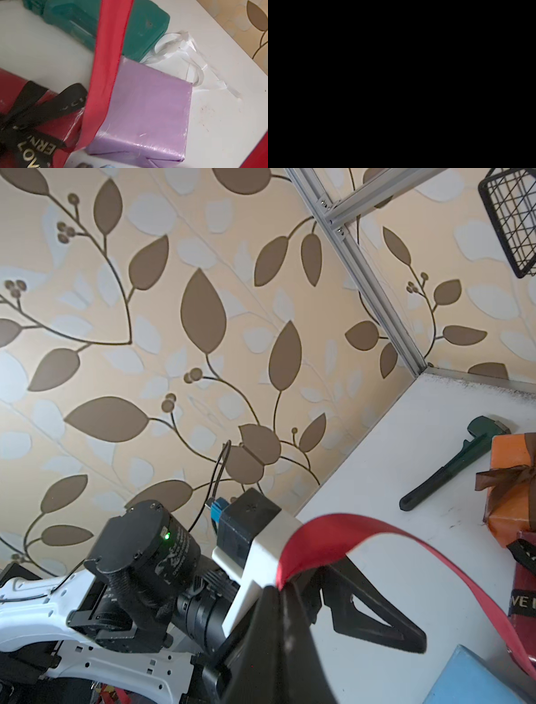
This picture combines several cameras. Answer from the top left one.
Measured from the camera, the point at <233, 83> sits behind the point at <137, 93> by 17.6 cm.
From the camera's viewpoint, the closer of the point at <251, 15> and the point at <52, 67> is the point at <52, 67>.
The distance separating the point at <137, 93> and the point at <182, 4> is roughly 40.7 cm.
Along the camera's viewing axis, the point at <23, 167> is 27.7 cm out.
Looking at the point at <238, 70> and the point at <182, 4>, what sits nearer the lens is the point at <238, 70>.
